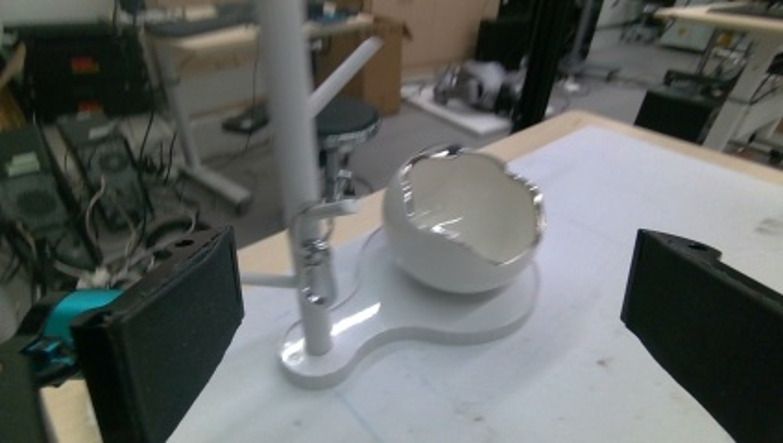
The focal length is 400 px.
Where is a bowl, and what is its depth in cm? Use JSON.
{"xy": [464, 207], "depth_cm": 38.0}
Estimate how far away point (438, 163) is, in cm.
34.2
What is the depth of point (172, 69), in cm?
146.4
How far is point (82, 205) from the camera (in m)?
1.27
